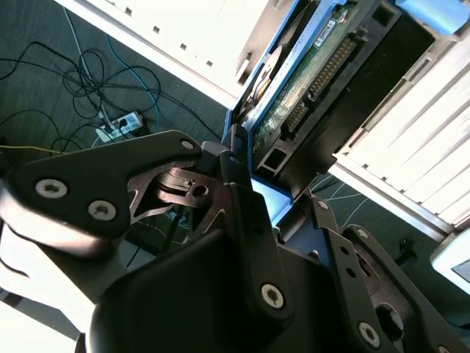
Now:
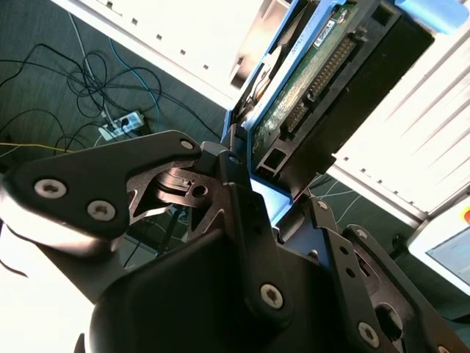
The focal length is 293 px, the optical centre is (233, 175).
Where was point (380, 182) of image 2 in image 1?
[401, 191]
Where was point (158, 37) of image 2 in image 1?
[156, 29]
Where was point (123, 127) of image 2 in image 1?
[121, 128]
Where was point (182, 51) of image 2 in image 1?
[183, 46]
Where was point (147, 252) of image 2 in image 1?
[147, 257]
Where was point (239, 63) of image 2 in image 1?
[247, 59]
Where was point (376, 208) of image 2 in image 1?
[383, 211]
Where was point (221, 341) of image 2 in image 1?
on the gripper
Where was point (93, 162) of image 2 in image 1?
on the gripper
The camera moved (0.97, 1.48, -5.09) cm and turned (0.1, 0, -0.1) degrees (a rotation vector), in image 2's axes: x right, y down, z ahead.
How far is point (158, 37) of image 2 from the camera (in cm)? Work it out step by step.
In image 1: (156, 29)
Lens distortion: small
Corrected for the turn = (156, 29) rotated by (-0.1, 0, 0.1) degrees = (156, 30)
Parallax in y = 30 - 37 = -7 px, too small to triangulate
Estimated depth ~ 42.7 cm
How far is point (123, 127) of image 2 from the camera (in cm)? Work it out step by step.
In image 1: (121, 128)
Lens distortion: small
Corrected for the turn = (121, 128) rotated by (-0.1, 0, 0.1) degrees = (121, 128)
Parallax in x = 121 - 123 = -2 px, too small to triangulate
Estimated depth ~ 139.3 cm
